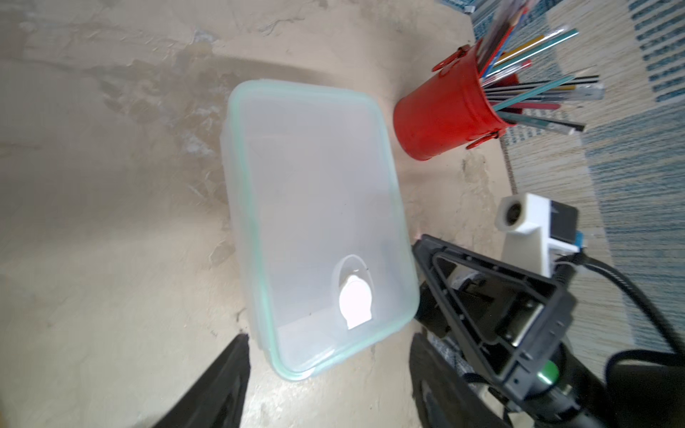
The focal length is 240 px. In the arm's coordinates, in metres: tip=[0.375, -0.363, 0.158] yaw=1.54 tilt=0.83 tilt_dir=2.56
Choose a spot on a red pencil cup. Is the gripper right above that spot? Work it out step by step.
Red pencil cup: at (446, 116)
Going straight down, the gripper lands at: (280, 314)
Offset right in the image ~ 0.189 m
Offset up in the image ~ 0.184 m
Image right, in the arm's axes = (cos(yaw), sin(yaw)) = (cos(1.54), sin(1.54)) = (0.031, 1.000)
Image up, in the arm's axes = (-sin(yaw), cos(yaw)) = (-1.000, 0.031)
Move = offset right * image right + offset up * image up = 0.189 * (0.031, 1.000) + 0.184 * (-1.000, 0.031) = (-0.178, 0.195) m
Target = tip + move = (0.375, -0.363) + (-0.178, 0.195) = (0.197, -0.168) m
Distance to move = sqrt((-0.178)**2 + 0.195**2) = 0.264 m
Lined up (within 0.02 m)? 0.264 >= 0.02, so no
